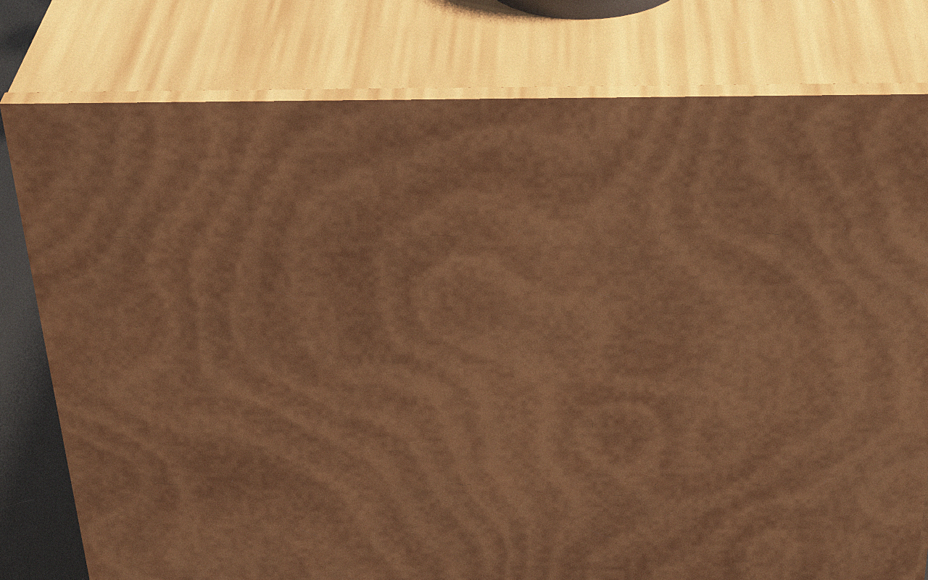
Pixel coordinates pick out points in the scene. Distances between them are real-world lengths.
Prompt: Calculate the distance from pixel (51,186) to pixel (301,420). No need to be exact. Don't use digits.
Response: One hundred eight millimetres

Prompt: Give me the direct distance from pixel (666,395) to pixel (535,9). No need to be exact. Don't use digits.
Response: One hundred twenty-four millimetres

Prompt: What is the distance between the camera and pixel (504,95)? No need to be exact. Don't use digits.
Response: Five hundred seventy-two millimetres

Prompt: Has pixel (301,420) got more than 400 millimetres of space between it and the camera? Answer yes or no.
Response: Yes

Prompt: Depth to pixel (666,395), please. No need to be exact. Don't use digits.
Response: Six hundred twenty-six millimetres

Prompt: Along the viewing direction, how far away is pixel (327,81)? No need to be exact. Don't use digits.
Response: Five hundred eighty-four millimetres

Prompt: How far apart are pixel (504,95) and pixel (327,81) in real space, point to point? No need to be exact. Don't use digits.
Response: Fifty-two millimetres

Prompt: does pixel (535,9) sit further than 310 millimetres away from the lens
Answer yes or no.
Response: Yes

